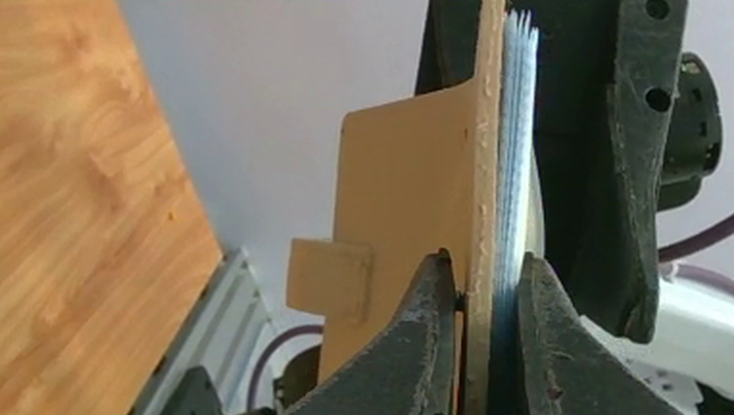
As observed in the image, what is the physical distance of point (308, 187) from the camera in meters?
0.782

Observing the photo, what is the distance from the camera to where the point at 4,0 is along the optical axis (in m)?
0.511

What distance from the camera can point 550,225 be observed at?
24.7cm

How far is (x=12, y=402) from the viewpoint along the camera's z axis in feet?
1.308

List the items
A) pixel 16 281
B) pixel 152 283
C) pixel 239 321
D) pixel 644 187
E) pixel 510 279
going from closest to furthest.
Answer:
pixel 510 279 < pixel 644 187 < pixel 16 281 < pixel 152 283 < pixel 239 321

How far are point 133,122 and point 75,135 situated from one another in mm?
103

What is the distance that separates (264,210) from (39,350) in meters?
0.369

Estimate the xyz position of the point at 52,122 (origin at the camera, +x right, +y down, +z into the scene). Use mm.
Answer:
(-181, -51, 519)

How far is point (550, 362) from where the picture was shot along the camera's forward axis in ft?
0.313

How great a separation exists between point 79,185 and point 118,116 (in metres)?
0.105

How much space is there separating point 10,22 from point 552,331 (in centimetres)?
47.9

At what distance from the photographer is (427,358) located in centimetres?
9.8

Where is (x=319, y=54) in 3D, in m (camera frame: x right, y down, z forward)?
(-0.039, -0.135, 0.744)

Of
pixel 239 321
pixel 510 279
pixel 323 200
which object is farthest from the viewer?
pixel 323 200

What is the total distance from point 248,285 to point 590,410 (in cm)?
72.1

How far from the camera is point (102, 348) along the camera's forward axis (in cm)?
49.2

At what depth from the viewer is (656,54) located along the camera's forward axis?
234mm

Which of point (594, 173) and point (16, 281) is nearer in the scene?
point (594, 173)

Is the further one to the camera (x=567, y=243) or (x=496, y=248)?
(x=567, y=243)

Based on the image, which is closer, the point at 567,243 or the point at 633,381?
the point at 633,381

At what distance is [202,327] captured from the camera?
644 millimetres

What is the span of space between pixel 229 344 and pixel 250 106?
21.2cm

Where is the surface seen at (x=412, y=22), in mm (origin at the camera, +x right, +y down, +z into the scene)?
(41, -163, 730)
